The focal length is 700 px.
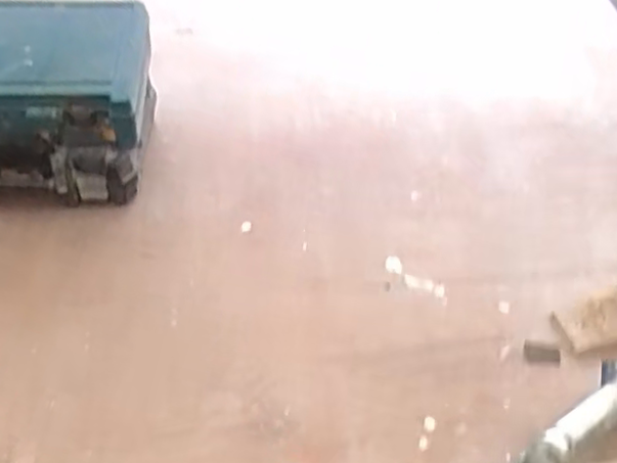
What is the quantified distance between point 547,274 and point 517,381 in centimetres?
26.0

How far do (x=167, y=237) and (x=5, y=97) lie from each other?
0.37 meters

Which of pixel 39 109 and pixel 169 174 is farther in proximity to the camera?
pixel 169 174

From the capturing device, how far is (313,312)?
1250mm

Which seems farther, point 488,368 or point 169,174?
point 169,174

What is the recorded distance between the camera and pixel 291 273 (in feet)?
4.28

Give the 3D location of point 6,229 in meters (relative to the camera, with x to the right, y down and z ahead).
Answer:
(-0.565, -0.003, 1.354)

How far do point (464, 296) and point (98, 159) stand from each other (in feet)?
2.39

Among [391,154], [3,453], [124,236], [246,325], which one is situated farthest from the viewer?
[391,154]

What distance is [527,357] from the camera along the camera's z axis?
119.6 centimetres

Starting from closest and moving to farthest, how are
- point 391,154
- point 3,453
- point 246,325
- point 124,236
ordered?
point 3,453, point 246,325, point 124,236, point 391,154

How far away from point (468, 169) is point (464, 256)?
235 mm

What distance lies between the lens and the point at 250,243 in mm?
1364

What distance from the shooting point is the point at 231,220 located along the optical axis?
1.39 meters

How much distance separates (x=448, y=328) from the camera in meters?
1.23

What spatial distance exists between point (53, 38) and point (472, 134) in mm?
881

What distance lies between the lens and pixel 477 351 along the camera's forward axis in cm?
120.1

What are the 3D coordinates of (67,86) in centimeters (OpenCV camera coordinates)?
(-41.8, -25.3, 125.5)

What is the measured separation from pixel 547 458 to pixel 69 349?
30.74 inches

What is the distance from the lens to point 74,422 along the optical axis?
3.624 feet

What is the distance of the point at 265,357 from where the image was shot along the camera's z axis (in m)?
1.18

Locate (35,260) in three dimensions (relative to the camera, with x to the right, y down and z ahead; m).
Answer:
(-0.494, 0.053, 1.306)

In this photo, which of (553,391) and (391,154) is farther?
(391,154)
